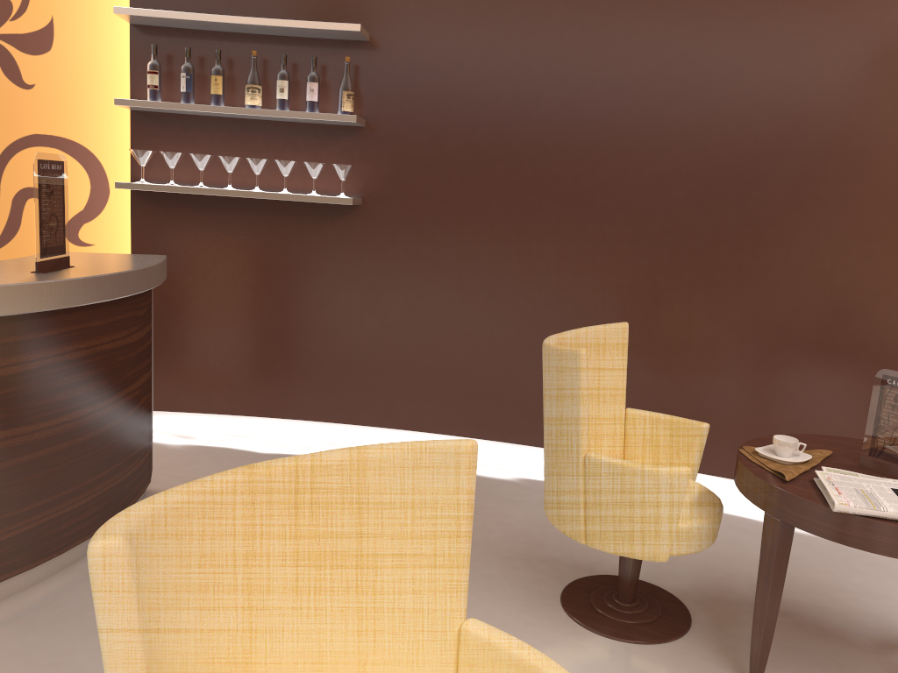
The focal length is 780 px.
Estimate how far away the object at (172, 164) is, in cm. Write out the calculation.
Endpoints: (172, 152), (169, 185)
Actual span ≈ 17.6 cm
Span in pixels = sqrt((172 - 169)^2 + (185 - 152)^2) = 33 px
Depth = focal length * actual span / span in pixels = 780 * 17.6 / 33 = 416.0 cm
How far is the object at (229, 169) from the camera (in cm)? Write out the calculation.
Endpoints: (229, 156), (227, 189)
Actual span ≈ 17.6 cm
Span in pixels = sqrt((229 - 227)^2 + (189 - 156)^2) = 33 px
Depth = focal length * actual span / span in pixels = 780 * 17.6 / 33 = 416.0 cm
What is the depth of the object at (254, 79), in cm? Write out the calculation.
Endpoints: (253, 50), (253, 108)
Actual span ≈ 30.7 cm
Span in pixels = 108 - 50 = 58 px
Depth = focal length * actual span / span in pixels = 780 * 30.7 / 58 = 412.9 cm
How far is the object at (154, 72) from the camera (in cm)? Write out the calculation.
Endpoints: (153, 44), (154, 101)
Actual span ≈ 30.0 cm
Span in pixels = sqrt((154 - 153)^2 + (101 - 44)^2) = 57 px
Depth = focal length * actual span / span in pixels = 780 * 30.0 / 57 = 410.5 cm
